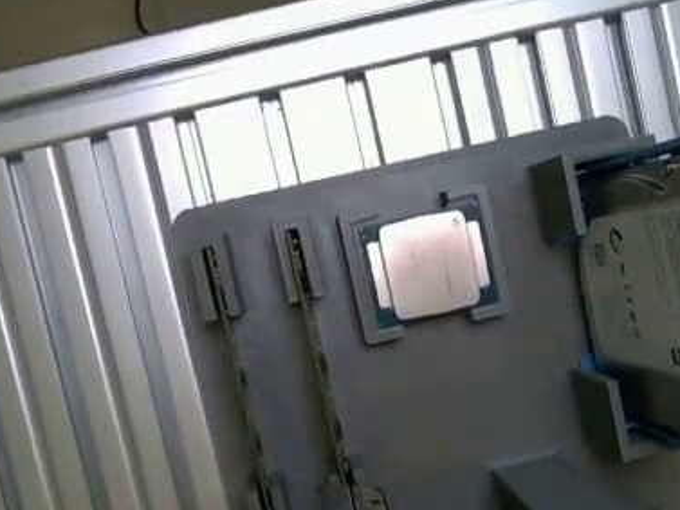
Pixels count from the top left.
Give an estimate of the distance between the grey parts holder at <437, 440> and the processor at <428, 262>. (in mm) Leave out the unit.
82
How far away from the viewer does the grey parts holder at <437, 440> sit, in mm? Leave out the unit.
319
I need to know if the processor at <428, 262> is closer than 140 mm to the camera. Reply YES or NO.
NO
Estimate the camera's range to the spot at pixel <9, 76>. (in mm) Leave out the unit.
318
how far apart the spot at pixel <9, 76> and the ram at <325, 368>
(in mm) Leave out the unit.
195
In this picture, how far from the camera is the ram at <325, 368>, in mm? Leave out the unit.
315
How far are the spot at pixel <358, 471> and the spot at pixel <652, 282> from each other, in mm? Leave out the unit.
137
